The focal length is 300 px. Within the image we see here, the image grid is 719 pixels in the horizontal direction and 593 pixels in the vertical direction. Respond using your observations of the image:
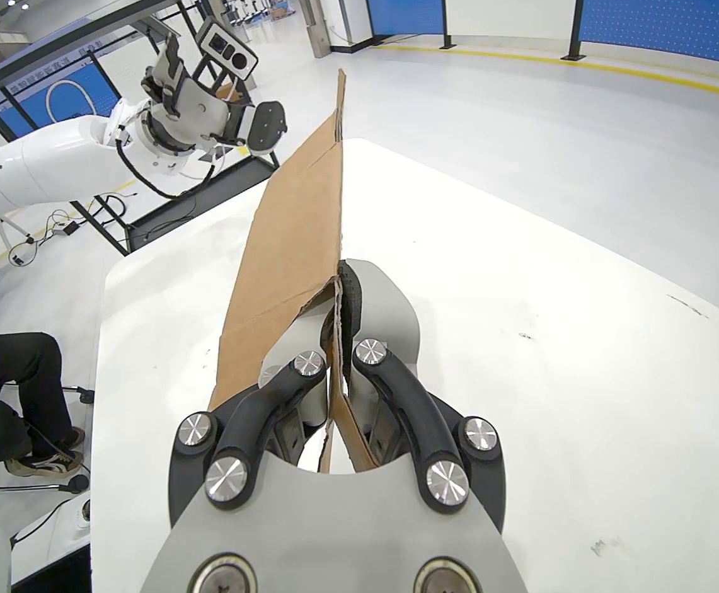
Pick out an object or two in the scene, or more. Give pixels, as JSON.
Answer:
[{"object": "carton", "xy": [292, 227]}]

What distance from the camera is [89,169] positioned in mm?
326

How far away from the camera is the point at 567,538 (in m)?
0.20

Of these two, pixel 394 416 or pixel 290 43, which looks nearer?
pixel 394 416

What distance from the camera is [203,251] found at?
51.4cm

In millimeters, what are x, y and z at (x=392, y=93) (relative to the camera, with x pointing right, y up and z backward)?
(247, 1640, -2336)

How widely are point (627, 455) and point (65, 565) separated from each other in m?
0.86

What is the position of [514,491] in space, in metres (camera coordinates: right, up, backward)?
(0.110, -0.141, -0.223)

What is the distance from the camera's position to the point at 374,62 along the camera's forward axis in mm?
3026

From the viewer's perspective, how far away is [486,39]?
2.56 metres

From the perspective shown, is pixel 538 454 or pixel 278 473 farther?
pixel 538 454

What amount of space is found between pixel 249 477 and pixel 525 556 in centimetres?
23.4

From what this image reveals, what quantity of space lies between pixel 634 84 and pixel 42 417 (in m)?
3.20

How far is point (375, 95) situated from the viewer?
2.40m

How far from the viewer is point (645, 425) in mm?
223

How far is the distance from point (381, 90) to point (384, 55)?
3.654ft

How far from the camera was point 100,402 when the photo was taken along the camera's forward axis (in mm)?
367
